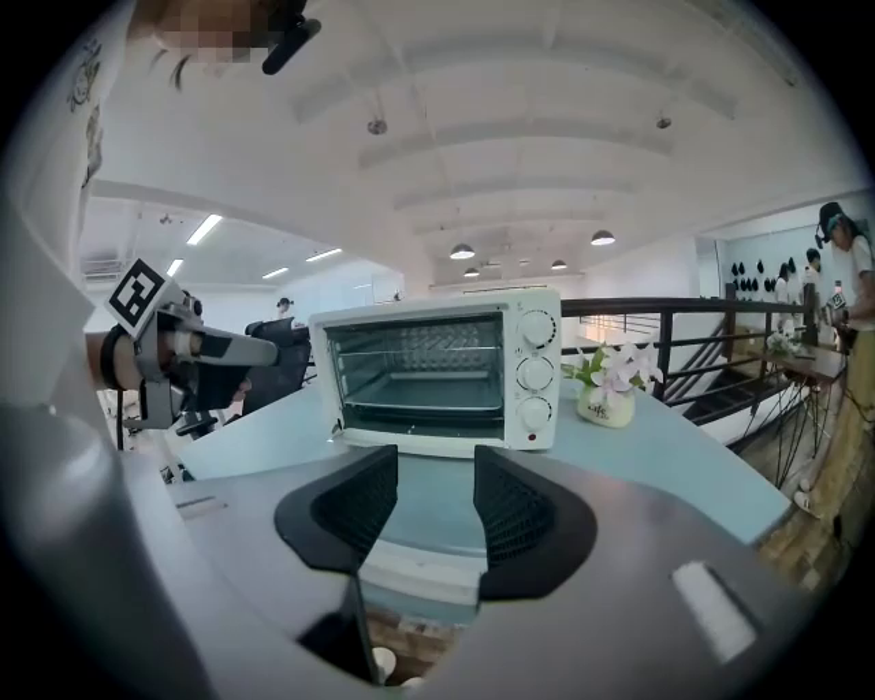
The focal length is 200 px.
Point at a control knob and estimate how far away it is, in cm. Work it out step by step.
Position in the image: (537, 368)
Edges: (518, 373), (553, 373)
Size in the image = 553 − 518 = 35 px
Real size ≈ 4.8 cm
Distance = focal length × real size / size in the image = 200 × 4.8 / 35 = 27.4 cm
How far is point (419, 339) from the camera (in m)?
0.558
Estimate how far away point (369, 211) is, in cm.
321.7
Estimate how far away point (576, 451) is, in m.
0.293
